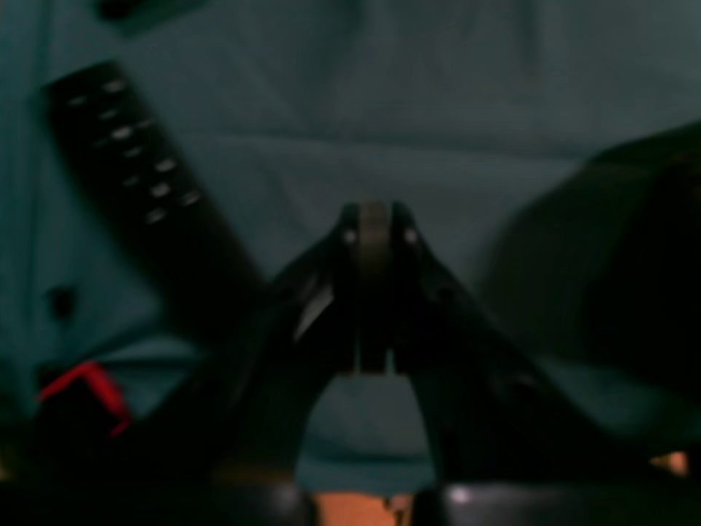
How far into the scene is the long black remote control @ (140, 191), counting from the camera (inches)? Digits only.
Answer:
7.8
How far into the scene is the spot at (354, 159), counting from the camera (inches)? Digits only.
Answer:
8.8
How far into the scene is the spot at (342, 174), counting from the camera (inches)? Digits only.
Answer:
8.8
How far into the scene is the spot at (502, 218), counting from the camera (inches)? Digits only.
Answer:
8.9
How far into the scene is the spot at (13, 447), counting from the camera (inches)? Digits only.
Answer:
7.6
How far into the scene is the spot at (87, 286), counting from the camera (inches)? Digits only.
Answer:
7.9
